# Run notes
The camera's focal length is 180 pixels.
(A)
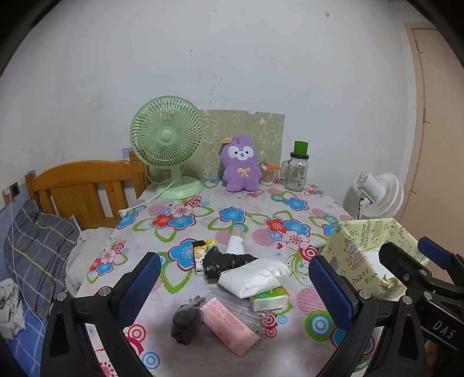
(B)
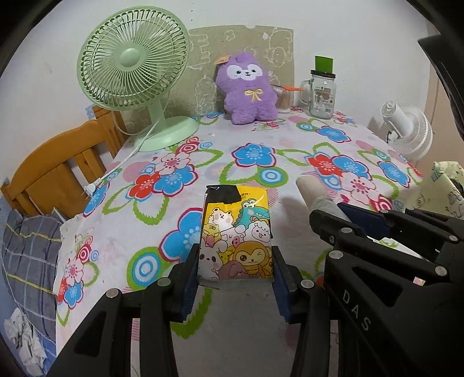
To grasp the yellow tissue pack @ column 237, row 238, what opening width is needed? About 4.6 centimetres.
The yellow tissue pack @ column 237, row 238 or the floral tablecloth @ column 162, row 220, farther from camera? The floral tablecloth.
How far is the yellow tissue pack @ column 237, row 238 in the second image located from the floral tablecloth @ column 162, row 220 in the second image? About 13.7 centimetres.
